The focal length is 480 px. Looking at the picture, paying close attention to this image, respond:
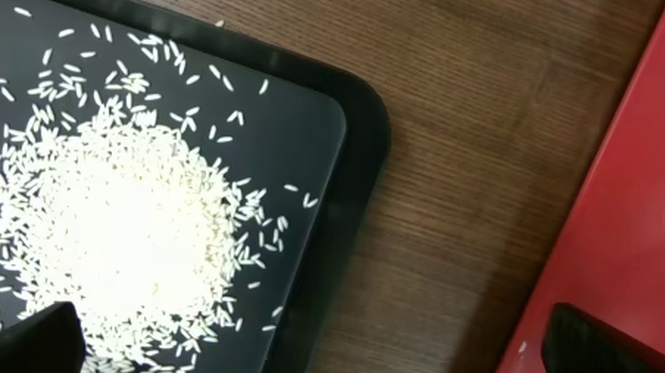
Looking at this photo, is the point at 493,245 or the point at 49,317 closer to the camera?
the point at 49,317

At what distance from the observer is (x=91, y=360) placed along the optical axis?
22.4cm

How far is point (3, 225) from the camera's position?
20.4 cm

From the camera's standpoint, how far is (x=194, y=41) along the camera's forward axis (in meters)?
0.20

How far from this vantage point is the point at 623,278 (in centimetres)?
25.0

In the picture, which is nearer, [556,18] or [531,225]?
[556,18]

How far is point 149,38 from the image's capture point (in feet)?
0.63

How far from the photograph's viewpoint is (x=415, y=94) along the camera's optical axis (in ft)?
0.71

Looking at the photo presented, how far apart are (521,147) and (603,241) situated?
0.220 ft

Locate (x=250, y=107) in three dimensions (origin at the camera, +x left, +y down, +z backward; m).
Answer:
(0.036, -0.034, -0.205)

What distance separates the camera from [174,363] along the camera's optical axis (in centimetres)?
23.0

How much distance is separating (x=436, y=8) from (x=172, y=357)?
0.665 feet

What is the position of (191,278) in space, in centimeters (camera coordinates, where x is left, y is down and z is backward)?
(6.5, 4.2, -22.0)

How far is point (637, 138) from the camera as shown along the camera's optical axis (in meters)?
0.23

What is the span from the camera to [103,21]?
0.620 feet

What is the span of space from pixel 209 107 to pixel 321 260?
3.37 inches

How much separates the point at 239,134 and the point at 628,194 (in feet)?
0.63

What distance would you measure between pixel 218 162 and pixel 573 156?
16.8 cm

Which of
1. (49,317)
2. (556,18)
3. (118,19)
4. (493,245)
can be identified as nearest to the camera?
(49,317)

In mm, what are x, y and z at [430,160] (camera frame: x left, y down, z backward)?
(-46, -12, -225)

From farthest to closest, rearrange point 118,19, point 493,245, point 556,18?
point 493,245 > point 556,18 > point 118,19

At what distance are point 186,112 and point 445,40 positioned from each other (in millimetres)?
119
